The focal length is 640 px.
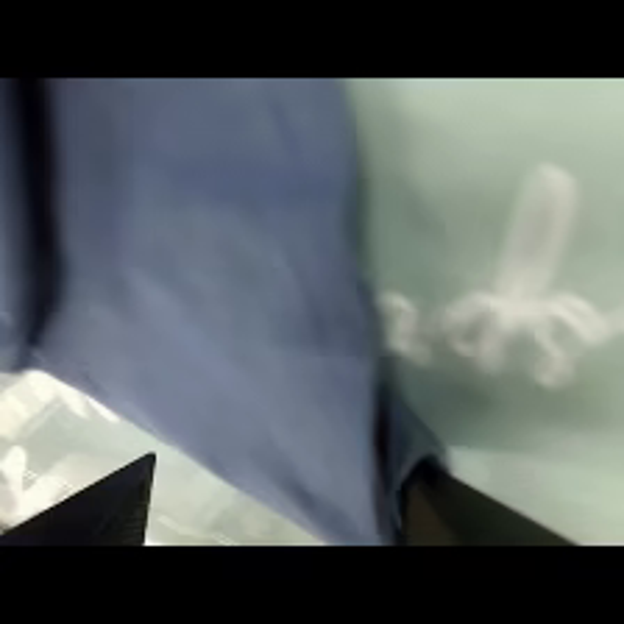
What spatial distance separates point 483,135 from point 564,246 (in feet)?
0.09

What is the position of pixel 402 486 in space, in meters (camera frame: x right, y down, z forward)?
(0.039, 0.042, 0.190)

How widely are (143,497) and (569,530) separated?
11.5 centimetres

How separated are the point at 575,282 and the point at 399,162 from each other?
1.66 inches

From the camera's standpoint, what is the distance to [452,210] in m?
0.13

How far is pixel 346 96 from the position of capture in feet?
0.42

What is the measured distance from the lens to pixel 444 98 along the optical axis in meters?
0.12

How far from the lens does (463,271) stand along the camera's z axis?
138mm

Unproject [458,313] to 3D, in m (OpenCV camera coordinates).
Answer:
(0.043, -0.008, 0.145)

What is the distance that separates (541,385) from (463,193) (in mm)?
49

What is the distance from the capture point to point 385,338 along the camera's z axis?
16.2 cm

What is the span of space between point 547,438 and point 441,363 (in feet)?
0.10

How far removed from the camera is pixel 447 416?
6.55 inches

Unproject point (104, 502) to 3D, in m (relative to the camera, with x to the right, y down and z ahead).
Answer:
(-0.040, 0.038, 0.154)

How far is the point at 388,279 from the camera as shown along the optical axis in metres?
0.15

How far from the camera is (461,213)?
0.13m

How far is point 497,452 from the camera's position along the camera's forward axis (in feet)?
0.54

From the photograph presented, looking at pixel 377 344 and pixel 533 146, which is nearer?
pixel 533 146

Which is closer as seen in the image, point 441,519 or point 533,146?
point 533,146
